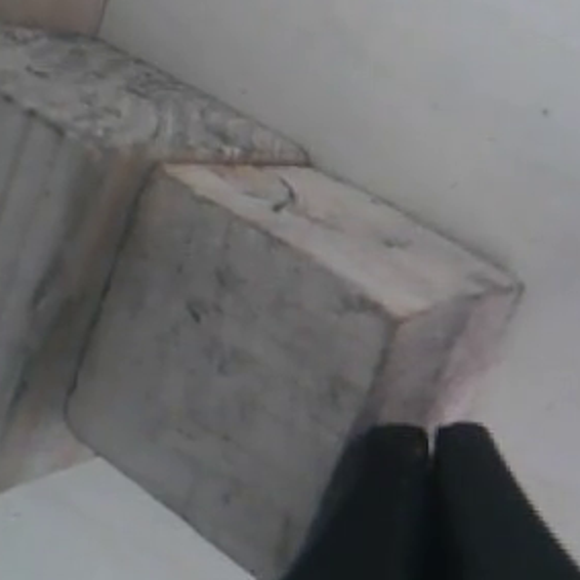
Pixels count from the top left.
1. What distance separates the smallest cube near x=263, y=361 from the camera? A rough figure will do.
The distance from the camera to the smallest cube near x=263, y=361 is 5 inches.
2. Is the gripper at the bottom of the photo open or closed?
The gripper is closed, or very nearly so.
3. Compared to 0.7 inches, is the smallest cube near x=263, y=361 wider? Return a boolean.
true
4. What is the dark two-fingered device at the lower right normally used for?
Grasping and holding objects
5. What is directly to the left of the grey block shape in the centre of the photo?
Another grey block shape
